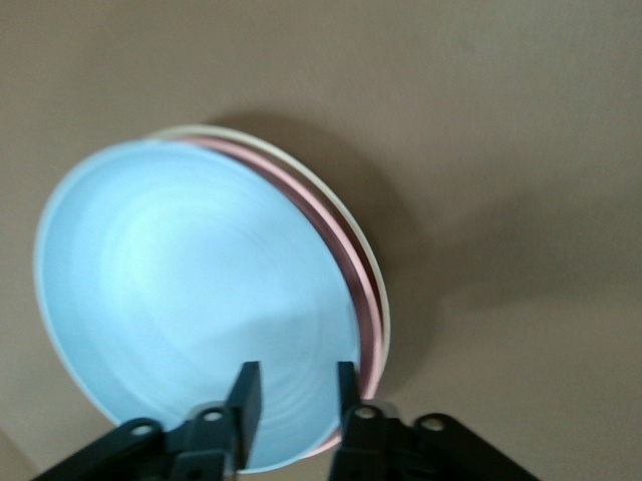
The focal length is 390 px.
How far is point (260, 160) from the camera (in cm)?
18.4
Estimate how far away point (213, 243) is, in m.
0.21
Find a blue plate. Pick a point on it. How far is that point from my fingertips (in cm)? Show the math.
Where the fingertips would meet: at (297, 383), depth ~ 16.4 cm
Blue plate: at (182, 271), depth ~ 23.1 cm
Forward = object depth - fingertip depth = 23.1 - 16.4 = 6.7 cm
Right of the fingertips ~ -7.3 cm
Down from the fingertips ~ -4.2 cm
Distance = sqrt(forward**2 + right**2 + down**2) = sqrt(6.7**2 + (-7.3)**2 + (-4.2)**2) = 10.8 cm
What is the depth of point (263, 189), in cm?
18.6
